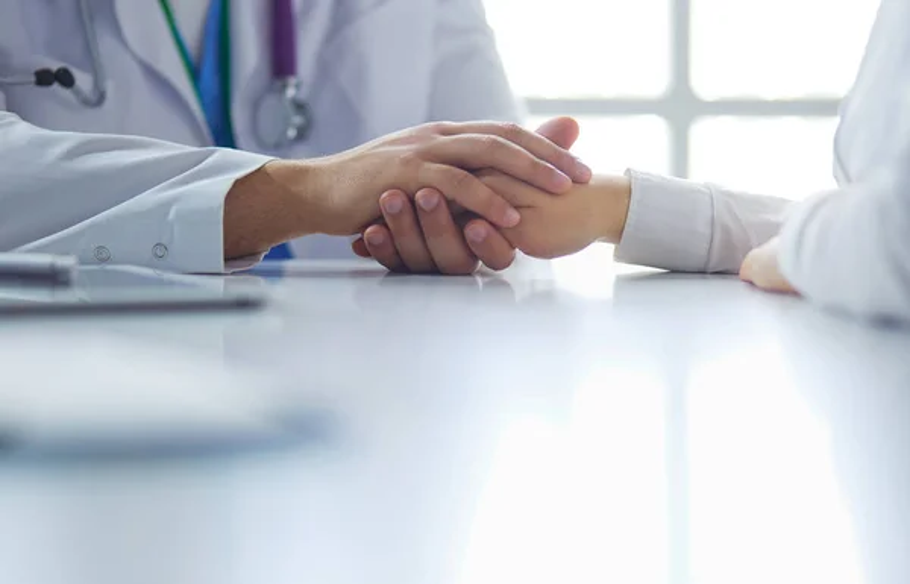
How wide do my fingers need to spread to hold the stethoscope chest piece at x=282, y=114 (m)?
Around 0.046 m
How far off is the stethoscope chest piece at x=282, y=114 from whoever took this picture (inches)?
Around 54.4 in
